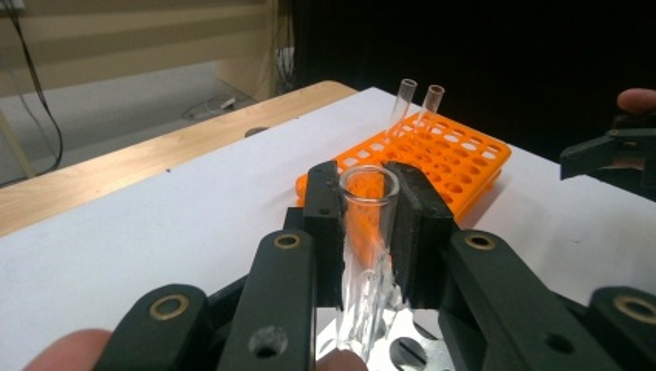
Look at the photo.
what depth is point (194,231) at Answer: ~303 mm
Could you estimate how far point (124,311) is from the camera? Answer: ~238 mm
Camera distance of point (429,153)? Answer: ~361 mm
